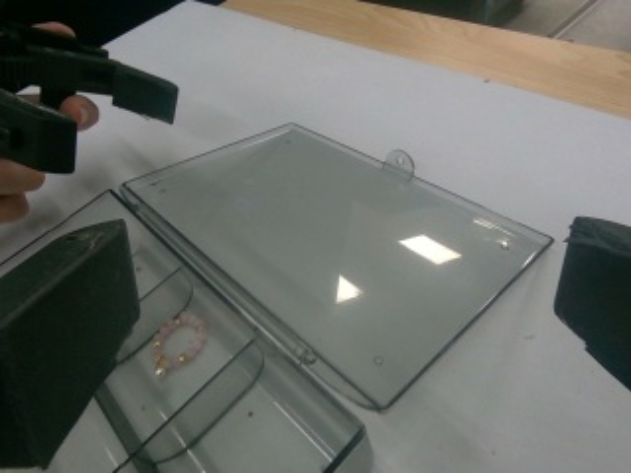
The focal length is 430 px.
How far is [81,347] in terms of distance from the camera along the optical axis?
6.7 cm

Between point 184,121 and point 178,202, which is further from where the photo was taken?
point 184,121

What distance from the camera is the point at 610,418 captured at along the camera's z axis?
15.2cm

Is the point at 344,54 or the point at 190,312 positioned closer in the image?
the point at 190,312

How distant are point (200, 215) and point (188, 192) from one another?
2.7cm

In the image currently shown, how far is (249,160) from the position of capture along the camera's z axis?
0.290 metres

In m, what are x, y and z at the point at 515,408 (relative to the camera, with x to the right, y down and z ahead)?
(0.075, 0.065, 0.160)

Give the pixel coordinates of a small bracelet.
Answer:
(176, 343)

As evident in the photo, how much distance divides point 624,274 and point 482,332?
4.73 inches

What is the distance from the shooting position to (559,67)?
0.320 metres

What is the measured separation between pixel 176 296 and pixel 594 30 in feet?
5.952

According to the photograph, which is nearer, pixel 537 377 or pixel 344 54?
pixel 537 377

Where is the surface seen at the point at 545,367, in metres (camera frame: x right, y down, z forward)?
(0.090, 0.051, 0.167)

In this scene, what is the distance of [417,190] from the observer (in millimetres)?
241

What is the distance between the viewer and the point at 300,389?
17.8cm

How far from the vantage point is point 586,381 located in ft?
0.527

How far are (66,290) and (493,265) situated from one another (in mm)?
182

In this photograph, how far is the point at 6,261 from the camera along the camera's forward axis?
0.890 feet
